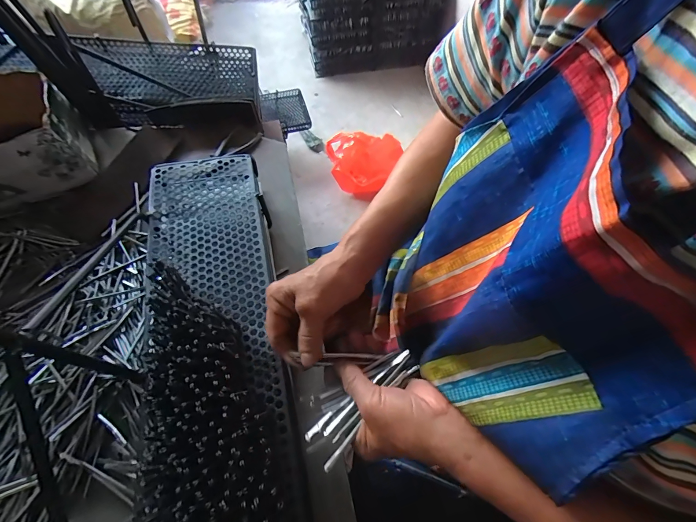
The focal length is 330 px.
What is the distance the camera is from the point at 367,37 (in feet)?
5.18

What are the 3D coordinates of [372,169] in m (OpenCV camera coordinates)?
(0.096, -0.359, 1.289)

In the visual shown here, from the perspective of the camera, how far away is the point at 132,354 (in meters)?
0.42

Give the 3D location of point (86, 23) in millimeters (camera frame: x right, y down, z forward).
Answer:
(-1123, -1023, 1412)

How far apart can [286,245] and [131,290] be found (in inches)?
8.94

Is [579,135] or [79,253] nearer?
[579,135]

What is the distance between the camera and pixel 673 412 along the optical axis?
153mm

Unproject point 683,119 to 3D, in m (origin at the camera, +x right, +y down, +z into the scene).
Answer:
(0.146, -0.062, 0.142)

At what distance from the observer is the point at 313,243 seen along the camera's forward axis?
1.19 m

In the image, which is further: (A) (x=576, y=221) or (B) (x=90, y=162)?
(B) (x=90, y=162)

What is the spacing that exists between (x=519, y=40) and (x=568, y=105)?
0.281 feet

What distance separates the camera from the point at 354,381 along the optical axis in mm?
285

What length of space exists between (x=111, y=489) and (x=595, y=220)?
1.631ft

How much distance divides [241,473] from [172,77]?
75.0 cm

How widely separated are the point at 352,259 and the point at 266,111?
1154mm

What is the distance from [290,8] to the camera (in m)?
2.12

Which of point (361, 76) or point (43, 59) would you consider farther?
point (361, 76)

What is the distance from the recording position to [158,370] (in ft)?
1.00

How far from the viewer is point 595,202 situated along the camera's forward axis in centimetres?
14.0

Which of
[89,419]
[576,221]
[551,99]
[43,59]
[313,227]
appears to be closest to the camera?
[576,221]

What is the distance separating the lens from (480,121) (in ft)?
0.78

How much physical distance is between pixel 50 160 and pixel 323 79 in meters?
1.43

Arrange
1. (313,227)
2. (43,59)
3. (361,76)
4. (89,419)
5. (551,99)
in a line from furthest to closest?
(361,76) → (313,227) → (43,59) → (89,419) → (551,99)
